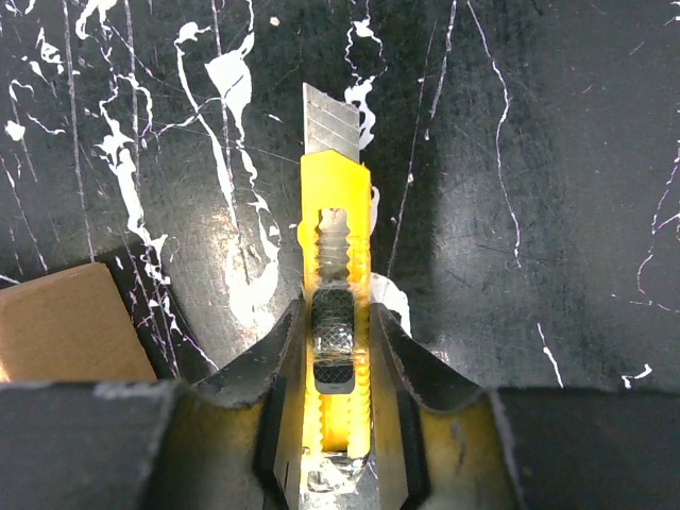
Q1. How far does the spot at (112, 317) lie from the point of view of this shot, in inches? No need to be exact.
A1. That's 6 in.

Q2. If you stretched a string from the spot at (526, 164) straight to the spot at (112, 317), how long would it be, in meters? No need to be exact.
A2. 0.15 m

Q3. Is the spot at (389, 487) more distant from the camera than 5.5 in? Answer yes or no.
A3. no

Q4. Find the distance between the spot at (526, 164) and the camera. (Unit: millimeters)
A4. I'd say 137 mm.

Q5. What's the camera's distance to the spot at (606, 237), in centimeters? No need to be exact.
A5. Roughly 14 cm from the viewpoint.

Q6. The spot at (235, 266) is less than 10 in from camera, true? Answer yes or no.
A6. yes

